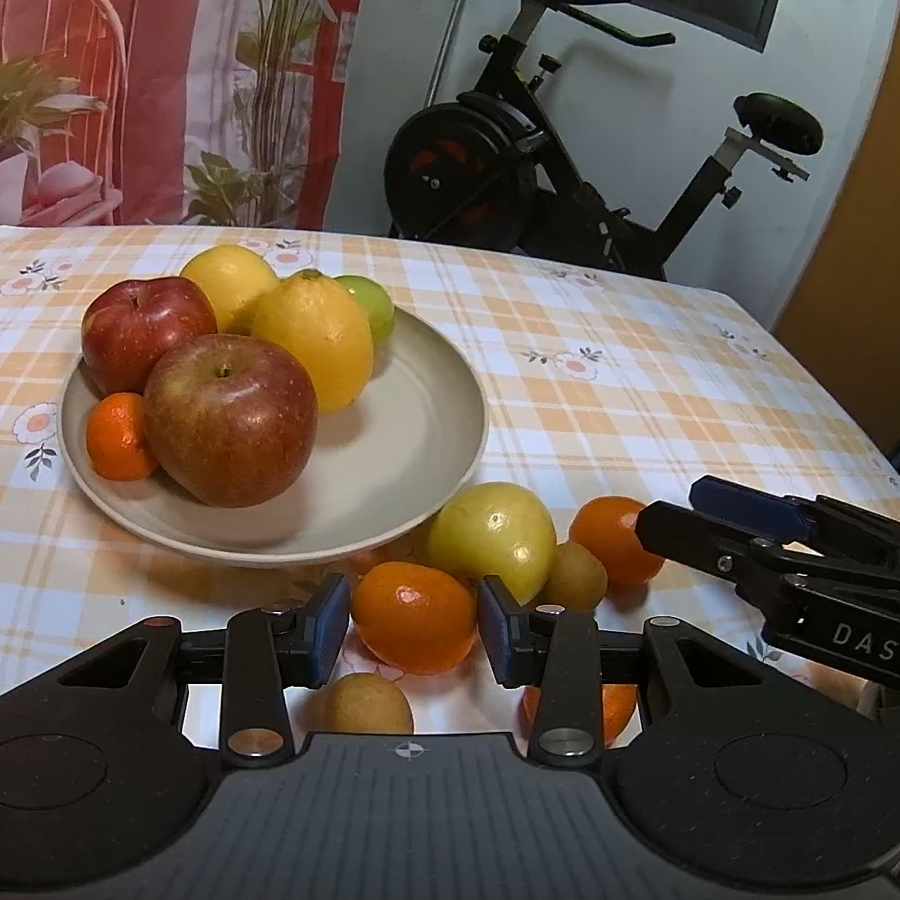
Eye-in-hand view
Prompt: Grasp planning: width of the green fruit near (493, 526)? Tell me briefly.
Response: Looks like 4.3 cm.

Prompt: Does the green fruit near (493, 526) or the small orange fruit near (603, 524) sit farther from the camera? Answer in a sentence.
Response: The small orange fruit lies farther out.

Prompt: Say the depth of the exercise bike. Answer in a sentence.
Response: Its depth is about 120.4 cm.

